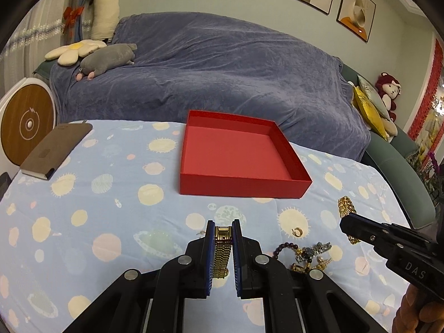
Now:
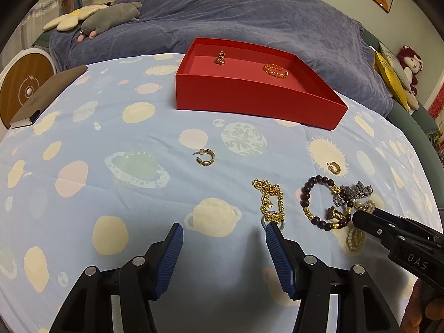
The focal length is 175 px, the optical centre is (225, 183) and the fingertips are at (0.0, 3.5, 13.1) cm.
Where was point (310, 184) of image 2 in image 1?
[279, 249]
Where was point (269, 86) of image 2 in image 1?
[250, 179]
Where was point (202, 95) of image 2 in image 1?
[199, 186]
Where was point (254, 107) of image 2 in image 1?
[237, 192]
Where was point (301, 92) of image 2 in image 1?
[273, 179]
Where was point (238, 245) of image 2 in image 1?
[228, 292]
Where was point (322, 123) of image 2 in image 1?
[292, 195]
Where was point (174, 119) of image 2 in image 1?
[180, 204]
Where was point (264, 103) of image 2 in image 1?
[245, 189]
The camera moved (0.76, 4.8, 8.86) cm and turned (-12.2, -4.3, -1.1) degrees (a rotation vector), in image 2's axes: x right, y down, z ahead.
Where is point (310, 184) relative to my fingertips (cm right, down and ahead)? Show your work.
Same point in image 1: (279, 249)
Lens distortion: too large to triangulate
Depth: about 16.6 cm
Right of the camera: about 8.7 cm
Down from the camera: about 0.2 cm
Offset = (right, down, depth) - fingertips = (8.7, 0.2, 16.6) - (0.0, 3.5, 13.1) = (8.7, -3.3, 3.5) cm
Would the fingertips close on that exact spot? no
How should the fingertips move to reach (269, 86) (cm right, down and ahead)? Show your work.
Same point in image 1: (250, 179)
Lens distortion: too large to triangulate
Depth: about 17.6 cm
Right of the camera: about 5.2 cm
Down from the camera: about -11.2 cm
Offset = (right, down, depth) - fingertips = (5.2, -11.2, 17.6) - (0.0, 3.5, 13.1) = (5.2, -14.7, 4.5) cm
Would the fingertips close on that exact spot? no
